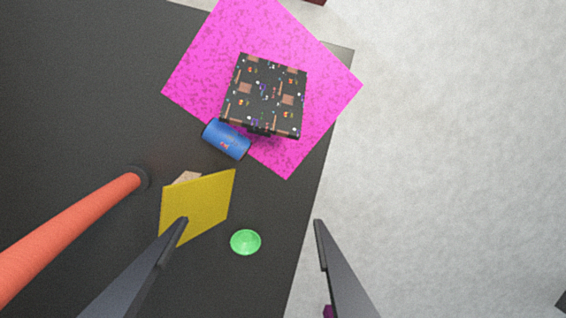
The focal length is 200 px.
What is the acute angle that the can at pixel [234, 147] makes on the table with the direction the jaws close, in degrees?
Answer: 35
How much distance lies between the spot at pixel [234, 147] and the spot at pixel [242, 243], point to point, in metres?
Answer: 0.350
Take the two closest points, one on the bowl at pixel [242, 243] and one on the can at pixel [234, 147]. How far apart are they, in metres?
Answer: 0.230
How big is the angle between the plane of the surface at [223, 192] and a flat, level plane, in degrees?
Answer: 57
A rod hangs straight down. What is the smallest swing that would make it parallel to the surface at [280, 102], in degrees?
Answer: 50
